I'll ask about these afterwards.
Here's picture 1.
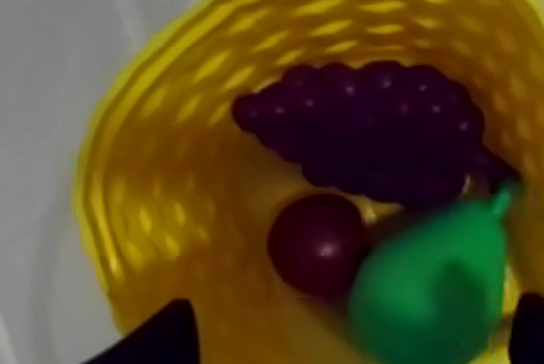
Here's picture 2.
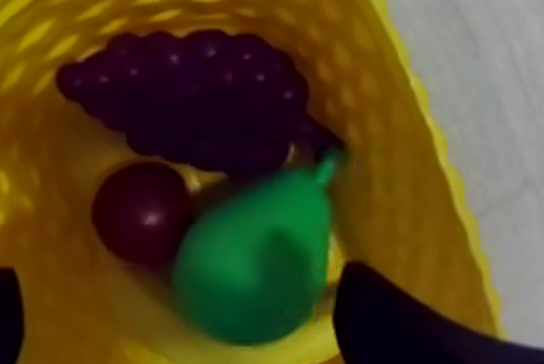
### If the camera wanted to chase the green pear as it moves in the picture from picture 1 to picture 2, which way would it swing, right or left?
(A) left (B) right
(A)

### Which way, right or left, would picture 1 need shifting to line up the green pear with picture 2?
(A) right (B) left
(B)

